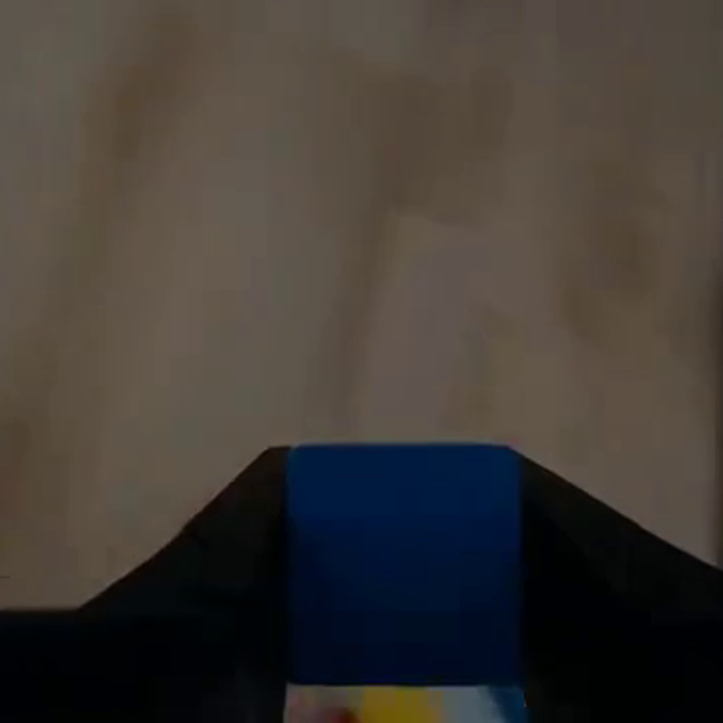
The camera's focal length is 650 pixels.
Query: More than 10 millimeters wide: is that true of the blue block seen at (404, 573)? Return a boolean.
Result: true
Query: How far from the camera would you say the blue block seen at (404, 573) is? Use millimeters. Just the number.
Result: 77
